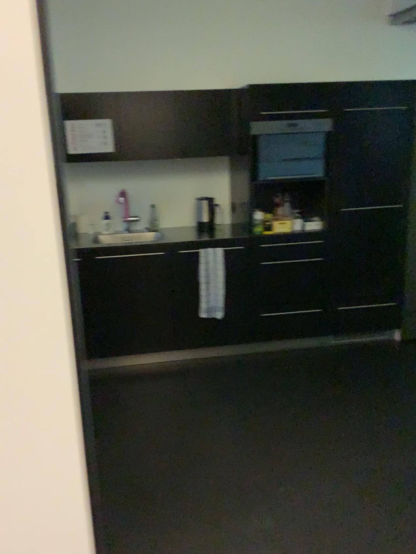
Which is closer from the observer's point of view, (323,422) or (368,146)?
(323,422)

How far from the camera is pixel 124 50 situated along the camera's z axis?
12.3 feet

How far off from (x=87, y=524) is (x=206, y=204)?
3.43 meters

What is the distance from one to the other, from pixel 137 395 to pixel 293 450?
3.56 ft

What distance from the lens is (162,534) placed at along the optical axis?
2127 millimetres

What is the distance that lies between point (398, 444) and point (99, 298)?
79.9 inches

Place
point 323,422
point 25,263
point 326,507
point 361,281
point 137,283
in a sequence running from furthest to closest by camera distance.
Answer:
point 361,281, point 137,283, point 323,422, point 326,507, point 25,263

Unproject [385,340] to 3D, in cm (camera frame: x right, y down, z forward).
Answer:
(133, 48, 397)

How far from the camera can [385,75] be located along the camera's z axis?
4096mm

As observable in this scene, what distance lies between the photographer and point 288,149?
3535mm

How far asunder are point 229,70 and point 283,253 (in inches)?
56.8

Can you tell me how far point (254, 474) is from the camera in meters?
2.49

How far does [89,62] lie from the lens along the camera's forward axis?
12.3 feet

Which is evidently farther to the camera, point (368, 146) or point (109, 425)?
point (368, 146)

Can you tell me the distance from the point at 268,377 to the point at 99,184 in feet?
6.27

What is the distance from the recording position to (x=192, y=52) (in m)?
3.83

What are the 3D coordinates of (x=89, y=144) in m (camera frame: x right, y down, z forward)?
(-0.79, -0.89, 3.50)

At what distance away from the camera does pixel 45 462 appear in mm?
777

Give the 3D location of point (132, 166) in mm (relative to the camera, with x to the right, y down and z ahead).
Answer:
(-565, -822, 3904)

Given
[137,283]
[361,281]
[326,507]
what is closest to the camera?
[326,507]

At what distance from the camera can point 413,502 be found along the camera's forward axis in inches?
89.5

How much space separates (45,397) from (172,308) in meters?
2.91

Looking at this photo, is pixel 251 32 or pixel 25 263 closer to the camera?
pixel 25 263
